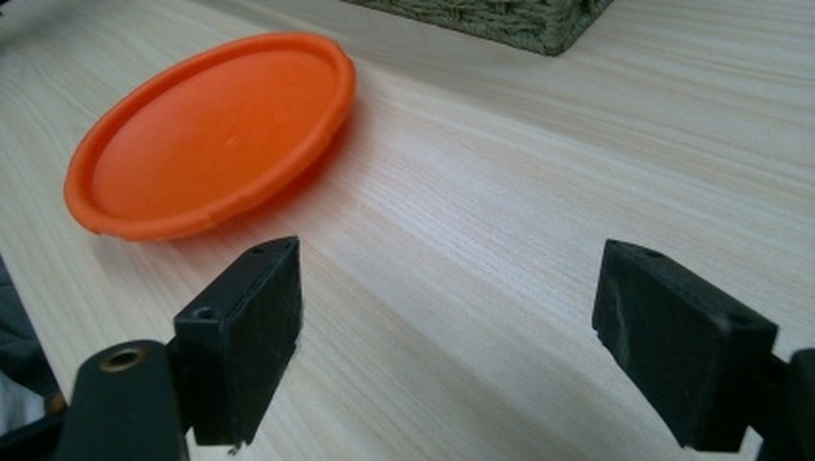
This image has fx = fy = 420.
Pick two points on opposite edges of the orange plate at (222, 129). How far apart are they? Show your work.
Physical span: about 14.6 cm
Edges: (69, 209), (353, 67)
Span in pixels = sqrt((353 - 69)^2 + (209 - 67)^2) = 318 px
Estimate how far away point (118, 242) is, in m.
0.206
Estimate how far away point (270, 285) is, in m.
0.078
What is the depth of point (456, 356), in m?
0.135
